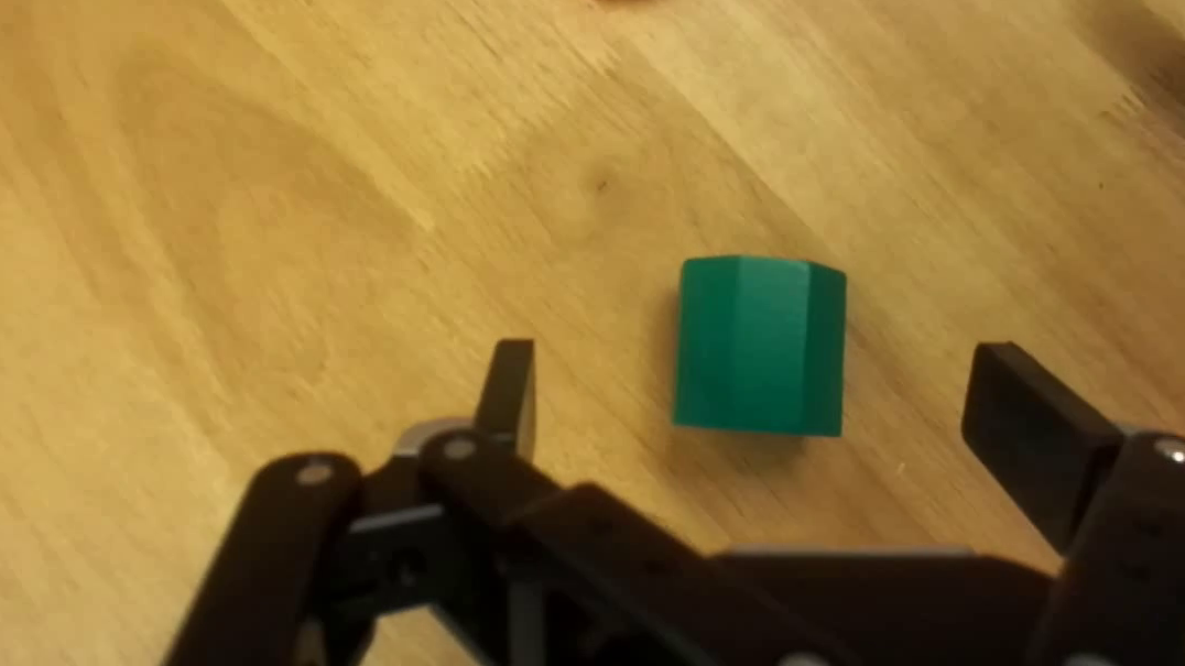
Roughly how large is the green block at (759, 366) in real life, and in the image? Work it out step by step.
Real span ≈ 3.6 cm
Edges: (757, 430), (765, 258)
Span in pixels = √((765 - 757)² + (430 - 258)²) = 172 px
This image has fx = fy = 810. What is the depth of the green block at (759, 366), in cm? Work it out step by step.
Depth = focal length · real span / span in pixels = 810 · 3.6 / 172 = 17.0 cm
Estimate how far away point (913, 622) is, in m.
0.09
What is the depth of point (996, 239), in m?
0.21
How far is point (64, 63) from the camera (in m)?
0.22
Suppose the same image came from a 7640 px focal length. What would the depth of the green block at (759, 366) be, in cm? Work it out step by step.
Depth = focal length · real span / span in pixels = 7640 · 3.6 / 172 = 159.9 cm
